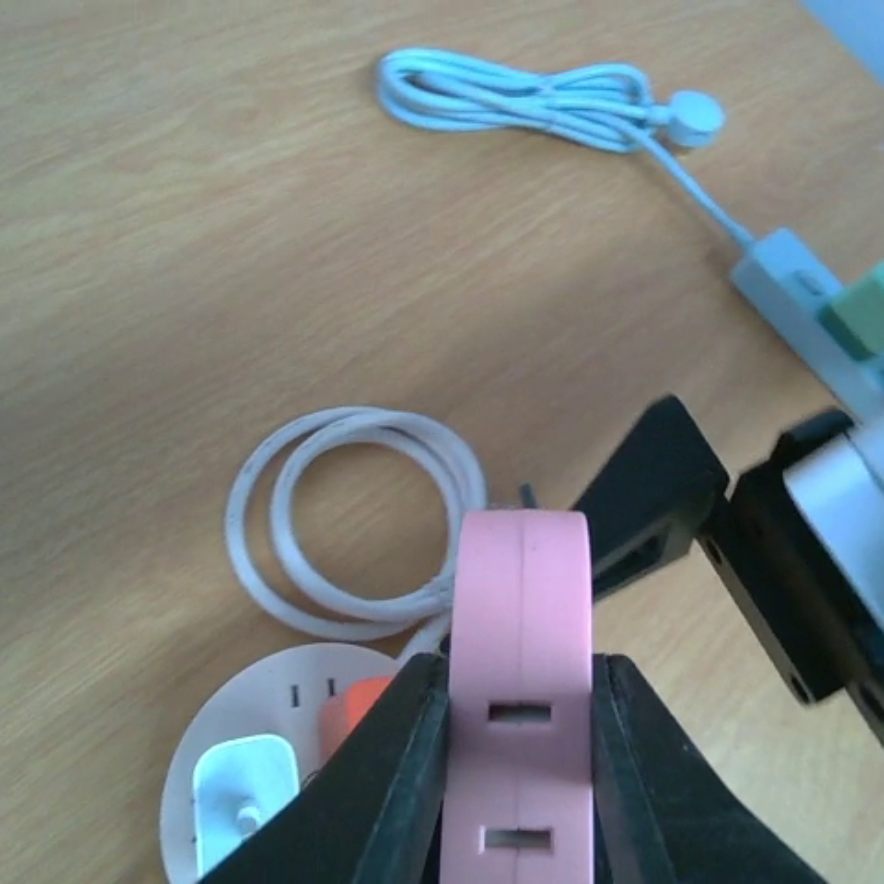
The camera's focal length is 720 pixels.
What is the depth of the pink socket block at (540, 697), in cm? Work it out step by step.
Real span: about 1.6 cm
Edges: (452, 697), (590, 697)
Span in the image = 590 - 452 = 138 px
Distance from the camera = focal length * real span / span in the image = 720 * 1.6 / 138 = 8.3 cm
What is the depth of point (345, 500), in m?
0.315
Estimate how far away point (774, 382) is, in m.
0.431
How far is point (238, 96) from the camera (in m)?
0.379
